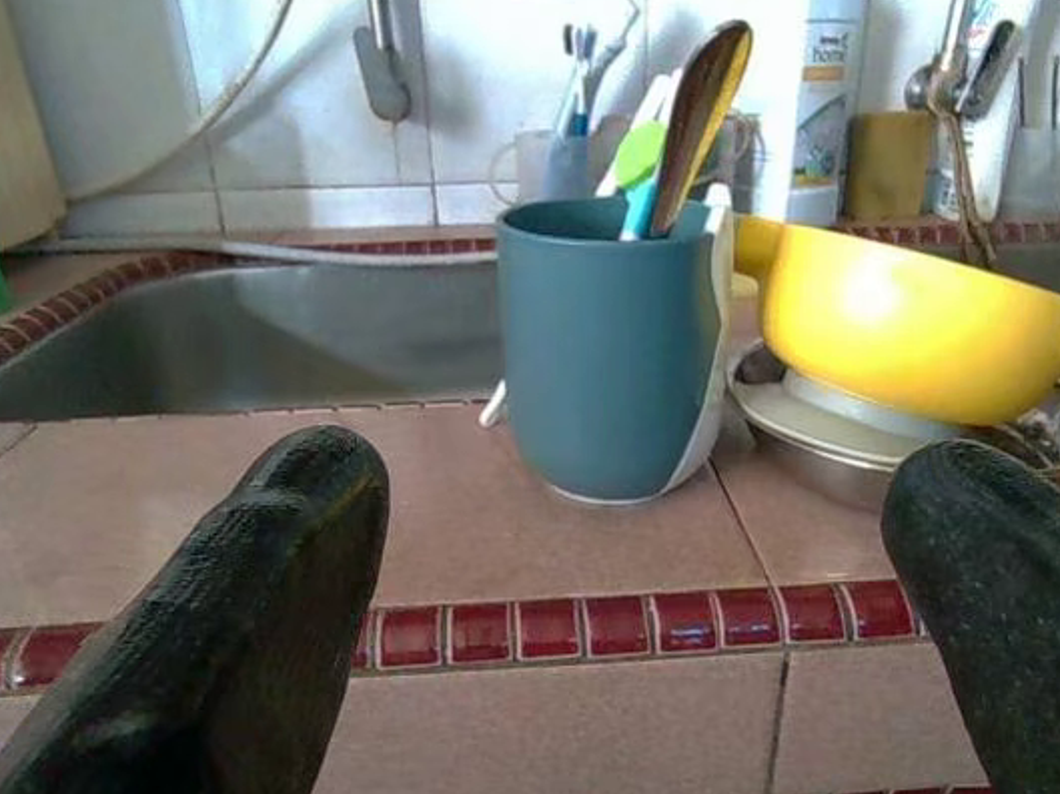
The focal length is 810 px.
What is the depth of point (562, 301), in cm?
25.1
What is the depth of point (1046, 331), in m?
0.246
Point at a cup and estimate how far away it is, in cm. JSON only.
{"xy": [600, 349], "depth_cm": 25.6}
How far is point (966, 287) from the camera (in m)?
0.244
